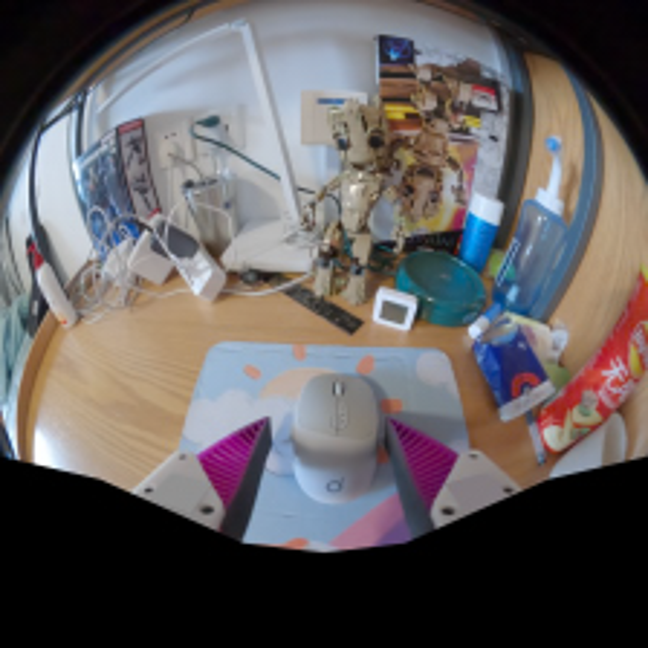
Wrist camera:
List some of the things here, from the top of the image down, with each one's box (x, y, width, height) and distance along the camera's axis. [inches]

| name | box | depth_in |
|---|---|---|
| white desk lamp | [95, 17, 223, 255] | 14.1 |
| gold robot figure | [307, 98, 84, 206] | 8.1 |
| blue cylindrical bottle | [460, 194, 43, 78] | 10.4 |
| white power strip | [150, 217, 76, 84] | 12.2 |
| teal round bowl | [396, 252, 90, 75] | 11.1 |
| small white digital clock | [373, 286, 46, 44] | 10.2 |
| black ruler | [284, 286, 80, 50] | 12.2 |
| blue plastic packet | [472, 315, 83, 107] | 7.9 |
| blue mouse pad | [179, 341, 290, 209] | 9.1 |
| white computer mouse | [292, 373, 87, 130] | 6.6 |

